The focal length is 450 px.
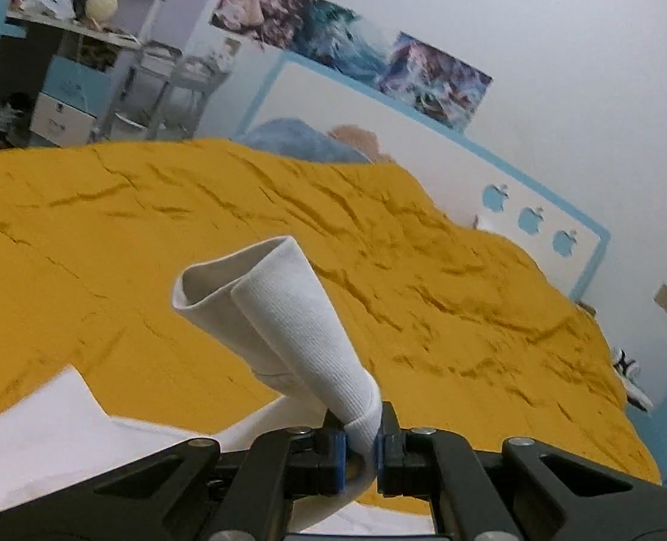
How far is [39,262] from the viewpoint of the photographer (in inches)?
17.63

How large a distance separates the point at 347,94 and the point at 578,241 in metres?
1.072

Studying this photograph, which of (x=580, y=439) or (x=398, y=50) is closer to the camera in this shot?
(x=580, y=439)

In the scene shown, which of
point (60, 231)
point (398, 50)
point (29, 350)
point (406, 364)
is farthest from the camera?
point (398, 50)

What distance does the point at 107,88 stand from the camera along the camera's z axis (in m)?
1.525

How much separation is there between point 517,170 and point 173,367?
1535 millimetres

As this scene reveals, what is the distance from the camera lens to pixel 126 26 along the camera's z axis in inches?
65.76

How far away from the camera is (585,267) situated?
5.159 ft

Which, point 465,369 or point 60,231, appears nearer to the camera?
point 60,231

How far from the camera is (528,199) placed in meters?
1.596

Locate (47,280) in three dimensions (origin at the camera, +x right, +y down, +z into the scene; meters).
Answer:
(-0.321, 0.006, 0.433)

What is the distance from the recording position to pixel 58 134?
1.582 m

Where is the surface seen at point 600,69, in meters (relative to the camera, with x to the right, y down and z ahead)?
(1.039, -0.825, 1.434)

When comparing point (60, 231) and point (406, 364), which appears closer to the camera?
point (60, 231)

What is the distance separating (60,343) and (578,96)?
5.956ft

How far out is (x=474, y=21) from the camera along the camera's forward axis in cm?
152.5

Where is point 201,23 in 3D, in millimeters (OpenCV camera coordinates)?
(-619, -1139, 1788)

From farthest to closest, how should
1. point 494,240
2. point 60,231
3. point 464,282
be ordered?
point 494,240
point 464,282
point 60,231

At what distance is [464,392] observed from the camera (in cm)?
67.3

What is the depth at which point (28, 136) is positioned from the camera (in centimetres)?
165.4

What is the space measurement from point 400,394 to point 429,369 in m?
0.129

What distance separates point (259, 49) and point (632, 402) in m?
2.051

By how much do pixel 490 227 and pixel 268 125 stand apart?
2.929 ft
